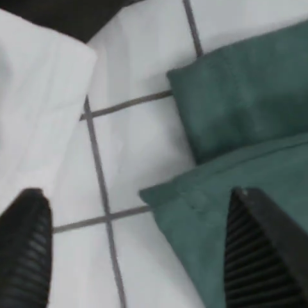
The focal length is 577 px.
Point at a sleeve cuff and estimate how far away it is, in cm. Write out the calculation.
Pixel: (220, 104)
Edge pixels: (196, 62), (226, 152)
Apparent size = √((226 − 196)² + (152 − 62)²) = 95 px
Physical size ≈ 3.4 cm
Depth = focal length × physical size ÷ apparent size = 577 × 3.4 ÷ 95 = 20.7 cm
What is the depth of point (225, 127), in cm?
20.4
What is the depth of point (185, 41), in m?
0.21
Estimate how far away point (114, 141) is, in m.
0.22
